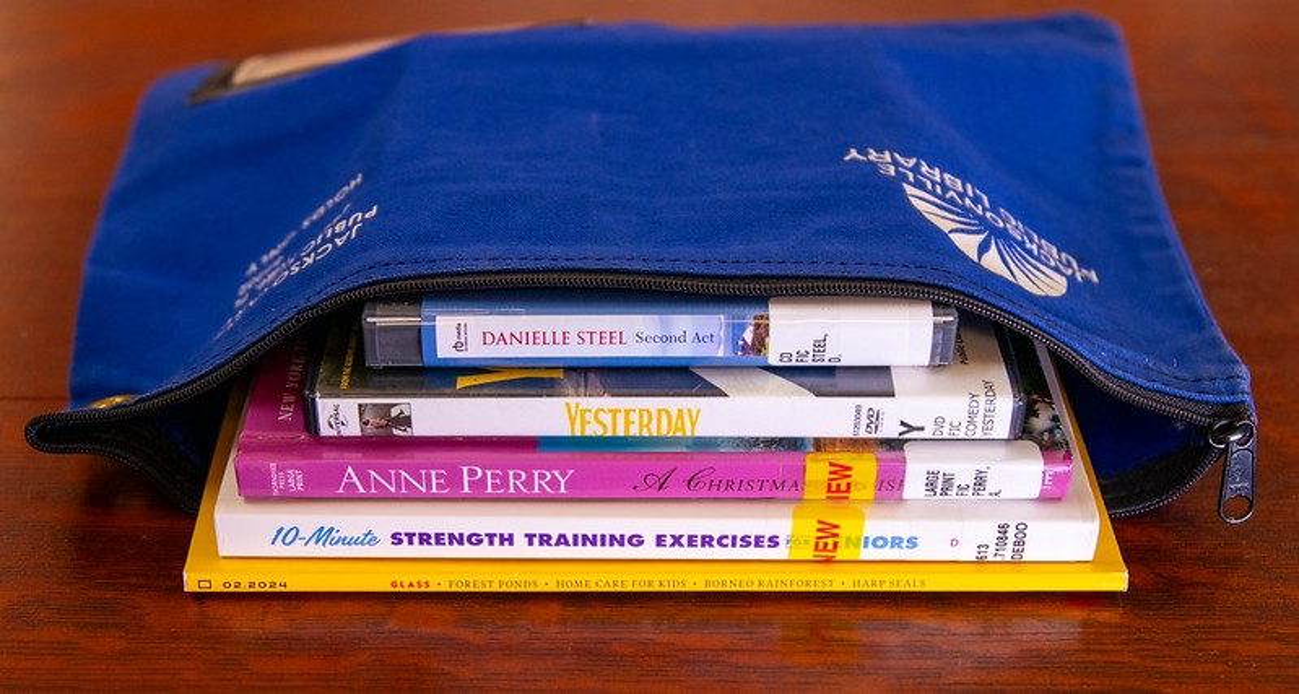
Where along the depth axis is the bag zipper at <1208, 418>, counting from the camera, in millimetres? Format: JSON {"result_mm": 699}
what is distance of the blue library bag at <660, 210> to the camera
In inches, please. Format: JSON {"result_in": 28.1}
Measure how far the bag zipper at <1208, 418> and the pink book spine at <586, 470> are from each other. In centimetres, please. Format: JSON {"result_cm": 17.2}
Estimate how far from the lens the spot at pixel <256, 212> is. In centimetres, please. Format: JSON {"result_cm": 80.5}
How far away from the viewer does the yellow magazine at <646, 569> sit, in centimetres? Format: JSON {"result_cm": 69.6}
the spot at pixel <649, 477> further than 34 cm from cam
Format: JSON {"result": true}
